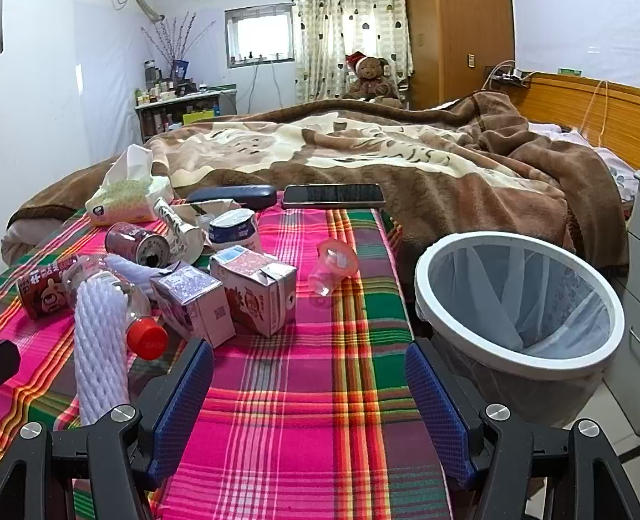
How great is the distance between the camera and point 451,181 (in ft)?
2.406

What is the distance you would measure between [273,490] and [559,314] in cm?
40.0

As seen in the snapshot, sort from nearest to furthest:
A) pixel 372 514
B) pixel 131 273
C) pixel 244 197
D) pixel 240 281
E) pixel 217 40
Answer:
pixel 372 514
pixel 240 281
pixel 131 273
pixel 244 197
pixel 217 40

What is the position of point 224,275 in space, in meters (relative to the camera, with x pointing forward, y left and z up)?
(0.271, 0.078, -0.013)

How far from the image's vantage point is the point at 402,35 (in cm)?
219.8

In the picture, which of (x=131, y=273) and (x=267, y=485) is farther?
(x=131, y=273)

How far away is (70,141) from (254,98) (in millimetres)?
1534

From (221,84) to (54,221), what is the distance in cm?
229.9

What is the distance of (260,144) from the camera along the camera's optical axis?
118.9 centimetres

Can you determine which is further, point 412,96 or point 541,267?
point 412,96

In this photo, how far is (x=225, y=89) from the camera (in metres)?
2.392

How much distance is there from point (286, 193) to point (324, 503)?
17.92 inches

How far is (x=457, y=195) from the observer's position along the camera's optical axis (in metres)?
0.716

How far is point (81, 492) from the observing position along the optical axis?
13.4 centimetres

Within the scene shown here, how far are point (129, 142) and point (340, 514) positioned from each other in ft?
8.614

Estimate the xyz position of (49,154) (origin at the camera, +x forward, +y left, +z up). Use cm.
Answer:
(132.0, 141.5, 56.2)

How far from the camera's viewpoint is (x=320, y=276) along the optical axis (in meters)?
0.318

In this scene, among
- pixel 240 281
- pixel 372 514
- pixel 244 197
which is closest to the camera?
pixel 372 514

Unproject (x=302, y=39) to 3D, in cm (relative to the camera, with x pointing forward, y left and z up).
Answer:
(227.8, 11.8, 172.6)

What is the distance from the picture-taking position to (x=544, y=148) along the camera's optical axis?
0.828 metres

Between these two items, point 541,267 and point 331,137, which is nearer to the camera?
point 541,267

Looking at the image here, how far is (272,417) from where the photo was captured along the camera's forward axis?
0.202 metres

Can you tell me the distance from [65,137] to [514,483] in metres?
2.142
